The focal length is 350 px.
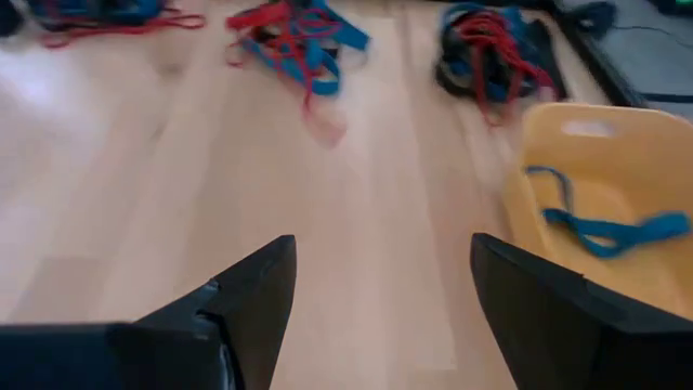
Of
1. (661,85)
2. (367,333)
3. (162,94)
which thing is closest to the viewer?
(367,333)

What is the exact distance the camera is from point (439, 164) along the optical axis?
325mm

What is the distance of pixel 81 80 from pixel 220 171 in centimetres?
18.7

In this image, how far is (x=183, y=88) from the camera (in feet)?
1.157

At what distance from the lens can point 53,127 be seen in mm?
308

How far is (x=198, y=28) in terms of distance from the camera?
0.415m

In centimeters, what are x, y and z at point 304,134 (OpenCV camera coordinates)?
(-3.8, -5.5, 33.1)

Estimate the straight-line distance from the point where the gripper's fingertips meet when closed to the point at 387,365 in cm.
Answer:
14.6

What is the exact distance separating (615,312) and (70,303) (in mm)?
283

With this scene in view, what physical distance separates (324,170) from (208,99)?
143mm

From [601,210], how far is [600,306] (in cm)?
30.1

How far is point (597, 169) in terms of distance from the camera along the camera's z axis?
12.13 inches

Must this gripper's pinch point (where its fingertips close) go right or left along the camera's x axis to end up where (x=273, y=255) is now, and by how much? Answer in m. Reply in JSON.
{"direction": "left", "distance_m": 0.029}

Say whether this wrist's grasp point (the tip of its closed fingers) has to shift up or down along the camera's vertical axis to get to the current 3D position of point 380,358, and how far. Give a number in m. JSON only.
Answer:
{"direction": "down", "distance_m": 0.086}

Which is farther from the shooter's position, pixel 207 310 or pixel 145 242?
pixel 145 242

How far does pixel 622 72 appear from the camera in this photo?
0.410 m

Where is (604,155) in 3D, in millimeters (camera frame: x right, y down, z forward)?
(221, -32, 297)

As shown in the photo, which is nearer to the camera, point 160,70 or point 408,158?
point 408,158

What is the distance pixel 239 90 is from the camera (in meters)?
0.358

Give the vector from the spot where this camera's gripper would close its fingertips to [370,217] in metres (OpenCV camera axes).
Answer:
(0.010, 0.000, 0.176)

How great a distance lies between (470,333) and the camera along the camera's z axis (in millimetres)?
239

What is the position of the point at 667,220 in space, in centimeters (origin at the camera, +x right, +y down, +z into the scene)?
(23.4, 2.0, 25.4)

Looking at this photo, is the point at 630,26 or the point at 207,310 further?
the point at 630,26

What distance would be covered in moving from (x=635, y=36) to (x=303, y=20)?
276.6 centimetres

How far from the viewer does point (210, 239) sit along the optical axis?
261 millimetres

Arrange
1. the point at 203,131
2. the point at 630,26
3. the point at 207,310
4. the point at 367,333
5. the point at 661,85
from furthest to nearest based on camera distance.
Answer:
1. the point at 630,26
2. the point at 661,85
3. the point at 203,131
4. the point at 367,333
5. the point at 207,310

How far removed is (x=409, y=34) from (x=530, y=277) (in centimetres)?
43.7
